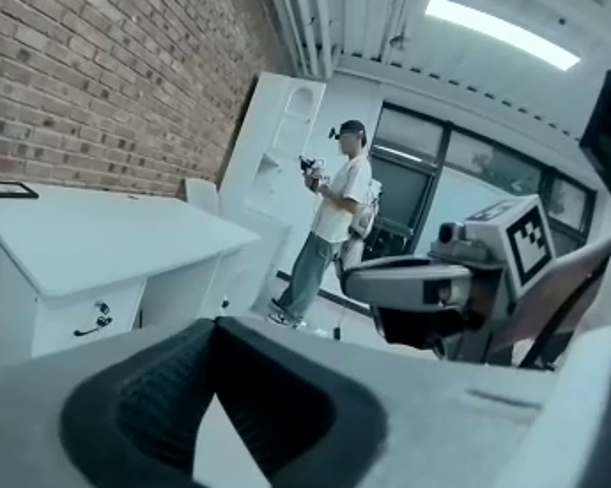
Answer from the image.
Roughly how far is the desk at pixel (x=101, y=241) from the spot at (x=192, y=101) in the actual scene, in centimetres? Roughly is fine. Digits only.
91
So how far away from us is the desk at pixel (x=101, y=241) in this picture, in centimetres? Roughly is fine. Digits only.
54
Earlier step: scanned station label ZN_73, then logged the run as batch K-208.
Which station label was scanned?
ZN_73
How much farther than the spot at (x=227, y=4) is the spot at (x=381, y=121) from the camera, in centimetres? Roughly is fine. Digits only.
219
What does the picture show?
A tilted wide-angle view of a room with a brick wall, a desk, shelving and a person in a cap holding a device, with robot or gripper hardware in the foreground.
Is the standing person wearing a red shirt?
No, the person's shirt is white.
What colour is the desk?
White
